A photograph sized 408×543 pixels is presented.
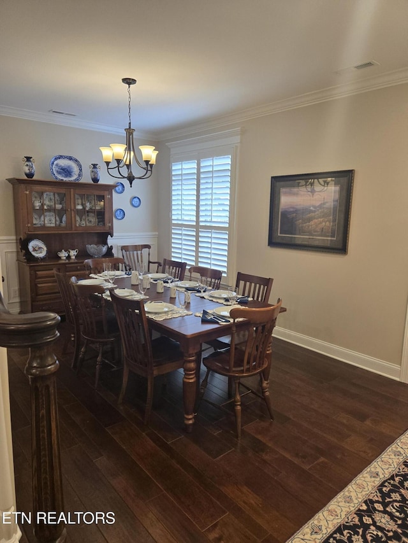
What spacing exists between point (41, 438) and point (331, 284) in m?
3.45

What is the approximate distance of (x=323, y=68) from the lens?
10.4ft

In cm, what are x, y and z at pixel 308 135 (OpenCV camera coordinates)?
(117, -153, 401)

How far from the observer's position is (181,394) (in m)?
3.08

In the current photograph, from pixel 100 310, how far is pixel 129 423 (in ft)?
4.61

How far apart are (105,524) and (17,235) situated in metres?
4.12

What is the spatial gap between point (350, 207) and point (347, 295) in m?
0.91

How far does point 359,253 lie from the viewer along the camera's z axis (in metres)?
3.64

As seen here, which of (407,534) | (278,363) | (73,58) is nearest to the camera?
(407,534)

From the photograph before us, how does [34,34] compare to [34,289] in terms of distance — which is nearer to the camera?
[34,34]

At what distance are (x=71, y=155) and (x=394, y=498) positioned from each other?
5.41 metres

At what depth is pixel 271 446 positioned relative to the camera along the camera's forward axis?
2420mm

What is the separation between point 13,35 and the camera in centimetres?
267

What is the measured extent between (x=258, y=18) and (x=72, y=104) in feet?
9.53

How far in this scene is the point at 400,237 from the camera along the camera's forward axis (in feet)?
10.9

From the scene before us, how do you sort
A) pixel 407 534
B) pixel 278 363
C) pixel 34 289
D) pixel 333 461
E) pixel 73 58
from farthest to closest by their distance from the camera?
pixel 34 289
pixel 278 363
pixel 73 58
pixel 333 461
pixel 407 534

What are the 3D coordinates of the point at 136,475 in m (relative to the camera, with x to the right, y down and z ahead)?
(-0.40, 1.22, 2.12)

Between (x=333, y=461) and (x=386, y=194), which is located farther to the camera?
(x=386, y=194)

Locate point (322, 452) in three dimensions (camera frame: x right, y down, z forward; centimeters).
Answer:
(79, 121, 238)

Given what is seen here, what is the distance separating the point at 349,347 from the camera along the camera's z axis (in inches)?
150

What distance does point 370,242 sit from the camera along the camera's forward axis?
11.6 feet

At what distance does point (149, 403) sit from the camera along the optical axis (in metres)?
2.62
